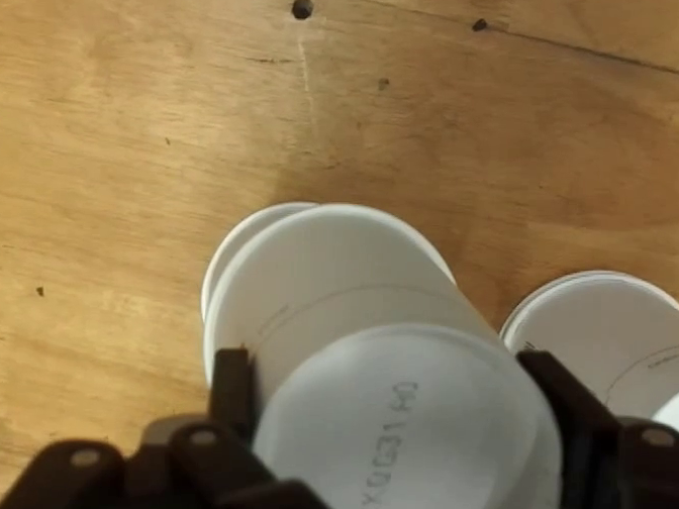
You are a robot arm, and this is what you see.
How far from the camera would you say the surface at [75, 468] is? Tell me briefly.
Estimated at 0.105 metres.
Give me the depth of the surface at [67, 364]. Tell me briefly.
0.348 metres, roughly.
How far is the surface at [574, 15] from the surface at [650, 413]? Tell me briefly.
Approximately 0.180 metres.
